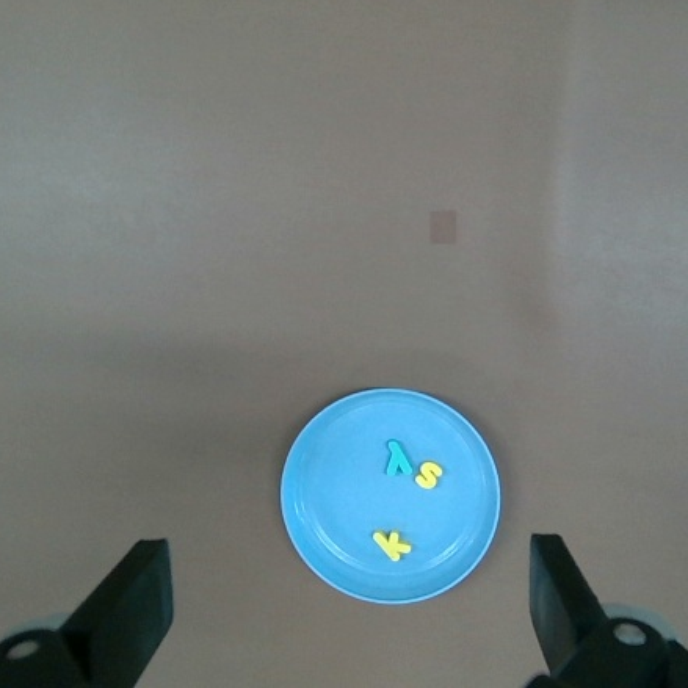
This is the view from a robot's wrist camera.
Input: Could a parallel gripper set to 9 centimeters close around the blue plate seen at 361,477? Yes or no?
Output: no
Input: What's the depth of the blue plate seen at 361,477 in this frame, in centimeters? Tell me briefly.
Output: I'd say 56.3 centimeters.
